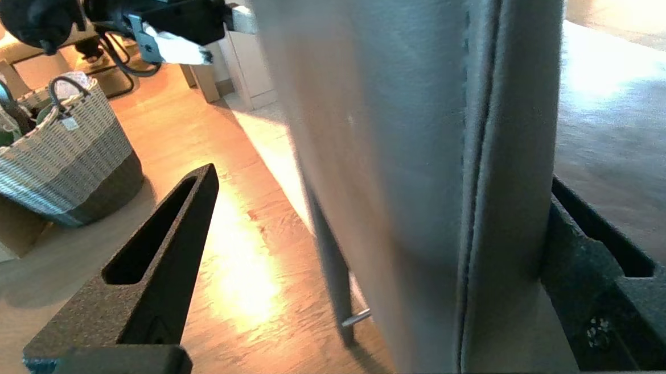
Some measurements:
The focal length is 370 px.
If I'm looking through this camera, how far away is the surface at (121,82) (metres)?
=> 2.17
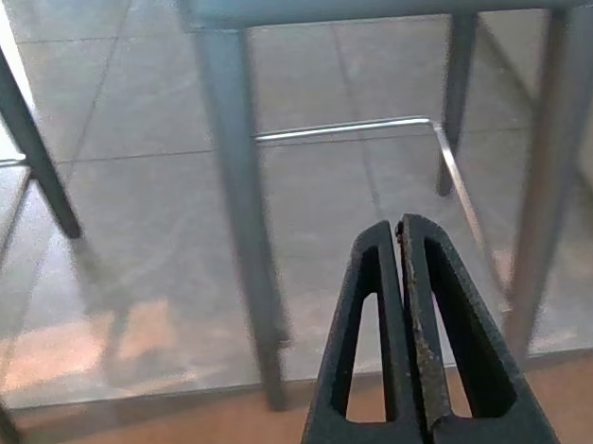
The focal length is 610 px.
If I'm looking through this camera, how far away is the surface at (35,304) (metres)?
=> 1.00
